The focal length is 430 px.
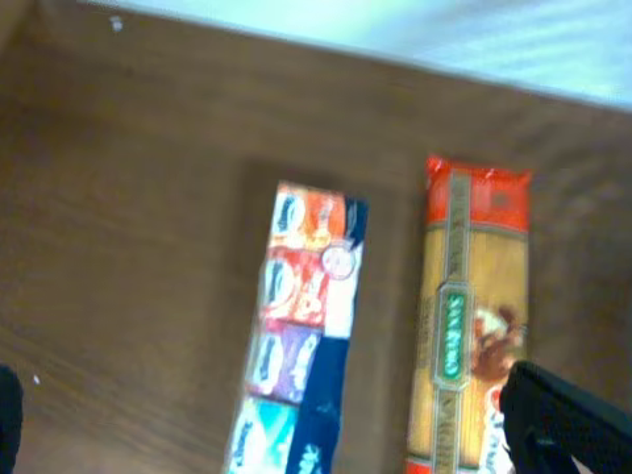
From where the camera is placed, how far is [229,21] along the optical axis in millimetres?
451

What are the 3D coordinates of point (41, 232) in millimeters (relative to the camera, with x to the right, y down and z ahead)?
(-252, -4, 375)

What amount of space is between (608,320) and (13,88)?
0.607 metres

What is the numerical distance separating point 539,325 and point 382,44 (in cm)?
30.4

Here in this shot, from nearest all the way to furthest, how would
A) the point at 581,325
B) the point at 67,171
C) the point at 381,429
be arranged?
the point at 381,429, the point at 581,325, the point at 67,171

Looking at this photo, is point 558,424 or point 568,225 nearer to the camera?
point 558,424

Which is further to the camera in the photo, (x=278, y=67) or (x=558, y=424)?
(x=278, y=67)

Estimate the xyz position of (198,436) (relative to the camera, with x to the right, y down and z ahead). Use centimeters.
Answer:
(-9.2, 15.6, 32.7)

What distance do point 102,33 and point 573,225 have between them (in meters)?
0.515

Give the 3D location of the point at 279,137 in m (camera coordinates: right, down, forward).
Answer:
(-0.036, -0.097, 0.417)

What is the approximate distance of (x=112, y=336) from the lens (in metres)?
0.348

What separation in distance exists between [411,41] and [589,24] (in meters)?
0.147

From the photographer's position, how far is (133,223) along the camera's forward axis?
1.251 ft

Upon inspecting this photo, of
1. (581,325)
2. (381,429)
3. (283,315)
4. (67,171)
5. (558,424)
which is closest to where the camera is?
(558,424)

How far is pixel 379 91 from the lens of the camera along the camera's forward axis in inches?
17.32

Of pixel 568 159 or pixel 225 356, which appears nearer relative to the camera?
pixel 225 356

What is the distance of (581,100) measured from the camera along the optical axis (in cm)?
44.6

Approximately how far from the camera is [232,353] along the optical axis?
1.144 ft

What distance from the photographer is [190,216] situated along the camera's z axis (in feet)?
1.267

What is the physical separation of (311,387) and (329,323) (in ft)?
0.149

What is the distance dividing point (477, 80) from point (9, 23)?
506 millimetres

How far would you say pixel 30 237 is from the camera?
1.223 feet

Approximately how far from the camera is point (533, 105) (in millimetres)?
442
